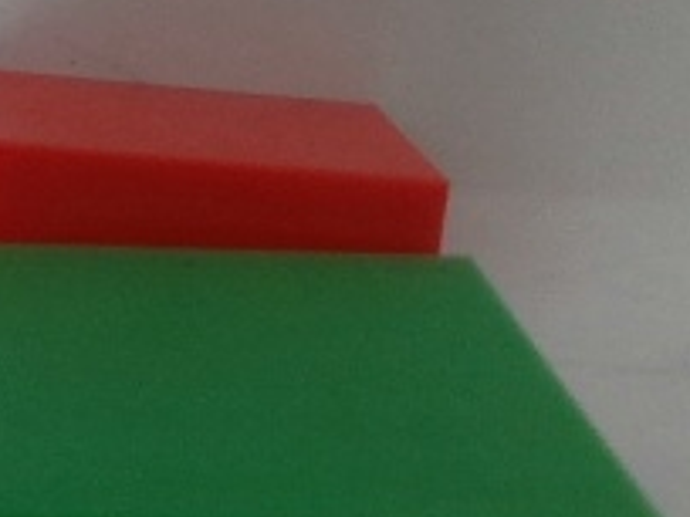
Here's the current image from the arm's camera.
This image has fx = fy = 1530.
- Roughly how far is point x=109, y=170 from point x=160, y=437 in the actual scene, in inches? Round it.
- 2 in
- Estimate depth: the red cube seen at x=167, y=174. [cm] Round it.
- 15 cm
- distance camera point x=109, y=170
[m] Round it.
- 0.15 m
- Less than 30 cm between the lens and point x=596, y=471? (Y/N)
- Y
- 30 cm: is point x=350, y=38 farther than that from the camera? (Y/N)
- N
